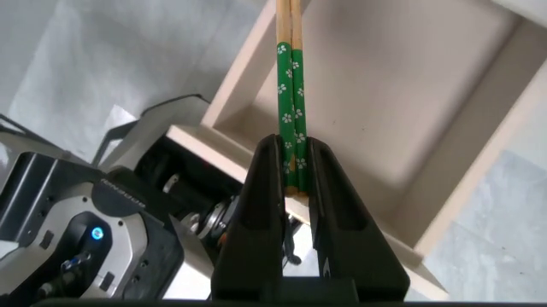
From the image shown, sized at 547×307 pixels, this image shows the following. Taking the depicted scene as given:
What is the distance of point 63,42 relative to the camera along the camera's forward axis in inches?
39.12

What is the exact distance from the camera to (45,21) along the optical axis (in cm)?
97.3

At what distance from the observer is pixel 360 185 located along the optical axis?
50.9cm

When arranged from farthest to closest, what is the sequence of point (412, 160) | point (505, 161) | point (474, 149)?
1. point (505, 161)
2. point (412, 160)
3. point (474, 149)

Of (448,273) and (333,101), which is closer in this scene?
(333,101)

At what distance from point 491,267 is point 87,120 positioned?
141.5cm

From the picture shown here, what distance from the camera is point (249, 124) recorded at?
535mm

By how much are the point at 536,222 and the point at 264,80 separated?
0.85 metres

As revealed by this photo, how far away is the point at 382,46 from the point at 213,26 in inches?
24.11

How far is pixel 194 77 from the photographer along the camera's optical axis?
919 mm

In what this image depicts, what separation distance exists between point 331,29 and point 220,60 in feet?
1.65

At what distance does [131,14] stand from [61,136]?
538 millimetres

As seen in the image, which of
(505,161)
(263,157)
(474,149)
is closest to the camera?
(263,157)

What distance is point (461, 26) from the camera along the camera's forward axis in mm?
436

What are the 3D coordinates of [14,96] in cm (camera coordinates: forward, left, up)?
(104.6, 97.1, 21.0)

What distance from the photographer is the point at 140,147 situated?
0.71 metres

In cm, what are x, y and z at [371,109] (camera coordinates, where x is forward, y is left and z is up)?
(48.7, -17.3, 7.5)

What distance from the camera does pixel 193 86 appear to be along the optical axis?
92.2cm

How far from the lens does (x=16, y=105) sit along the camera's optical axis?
1084mm

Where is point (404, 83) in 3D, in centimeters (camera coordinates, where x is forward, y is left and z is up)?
(46.6, -22.2, 11.6)

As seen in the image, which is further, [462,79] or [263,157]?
[462,79]

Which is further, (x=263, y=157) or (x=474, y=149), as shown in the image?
(x=474, y=149)

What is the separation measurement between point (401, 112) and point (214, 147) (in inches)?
12.57
